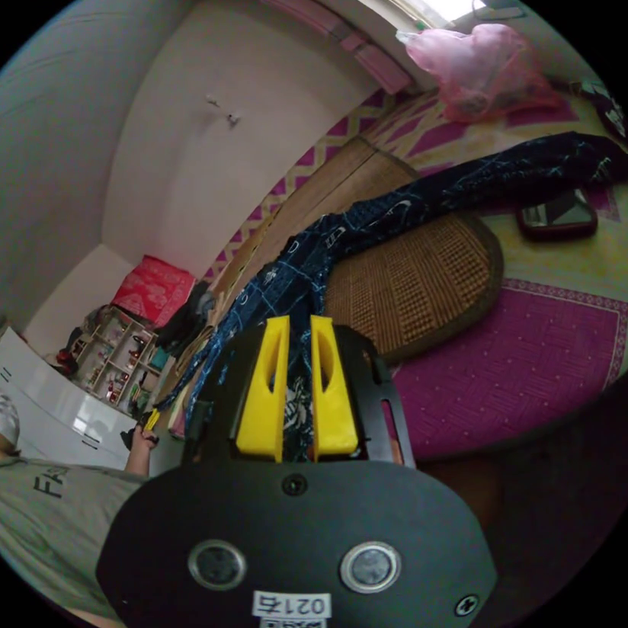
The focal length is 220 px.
sensor-to-woven mat at [420, 282] distance (cm):
31
depth margin the blue patterned short sleeve shirt at [390, 213] over the point at [416, 293] (cm):
11
measured distance the point at [148, 223] to the point at [168, 214] (cm):
49
camera depth of the point at [225, 240] (cm):
289
farther from lens, the point at [339, 294] or the point at [118, 208]:
point at [118, 208]
depth of the point at [148, 223] (cm):
265
